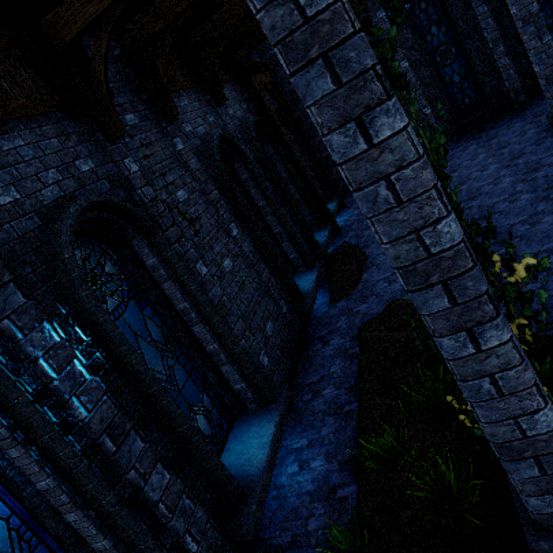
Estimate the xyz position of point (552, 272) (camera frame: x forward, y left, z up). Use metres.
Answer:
(7.11, -4.41, 0.09)

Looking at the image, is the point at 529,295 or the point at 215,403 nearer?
the point at 529,295

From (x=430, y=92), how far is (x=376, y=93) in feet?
52.8

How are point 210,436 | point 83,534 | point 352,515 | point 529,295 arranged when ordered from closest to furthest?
point 529,295
point 83,534
point 352,515
point 210,436

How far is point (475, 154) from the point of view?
1411cm

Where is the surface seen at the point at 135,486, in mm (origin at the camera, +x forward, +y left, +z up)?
(4541, 1435, -2116)

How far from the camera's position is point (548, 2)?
14.6m

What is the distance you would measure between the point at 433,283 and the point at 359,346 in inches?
221

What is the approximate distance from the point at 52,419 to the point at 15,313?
104 centimetres

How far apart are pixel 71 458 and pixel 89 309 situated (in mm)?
1496

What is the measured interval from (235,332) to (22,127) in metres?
4.18

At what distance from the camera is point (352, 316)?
946cm

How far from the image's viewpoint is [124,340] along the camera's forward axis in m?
4.81

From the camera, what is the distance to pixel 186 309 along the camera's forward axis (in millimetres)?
6438

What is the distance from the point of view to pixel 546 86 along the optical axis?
1143 cm

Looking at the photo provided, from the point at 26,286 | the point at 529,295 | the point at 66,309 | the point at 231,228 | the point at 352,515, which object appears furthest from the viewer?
the point at 231,228

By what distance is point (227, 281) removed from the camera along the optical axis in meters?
7.78

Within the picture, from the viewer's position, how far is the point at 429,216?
269 centimetres

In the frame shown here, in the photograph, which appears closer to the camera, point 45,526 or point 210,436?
point 45,526

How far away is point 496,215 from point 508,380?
7782 millimetres

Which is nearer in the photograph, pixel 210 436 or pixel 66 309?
pixel 66 309

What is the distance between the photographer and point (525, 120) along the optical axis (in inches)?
565

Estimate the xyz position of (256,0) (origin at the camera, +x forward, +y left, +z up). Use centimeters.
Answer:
(236, 12, 155)
